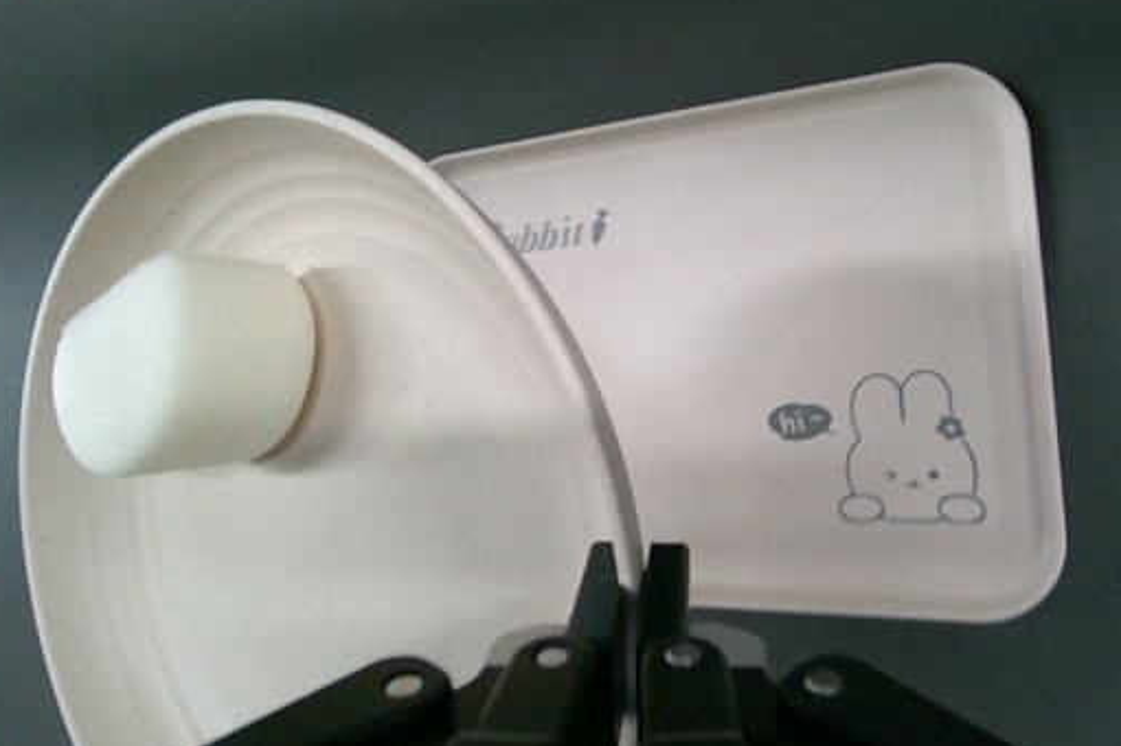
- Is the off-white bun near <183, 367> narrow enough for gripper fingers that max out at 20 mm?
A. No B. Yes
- A
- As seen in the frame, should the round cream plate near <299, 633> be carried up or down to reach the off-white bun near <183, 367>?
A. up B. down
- A
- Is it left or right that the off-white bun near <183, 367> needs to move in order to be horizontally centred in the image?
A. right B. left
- A
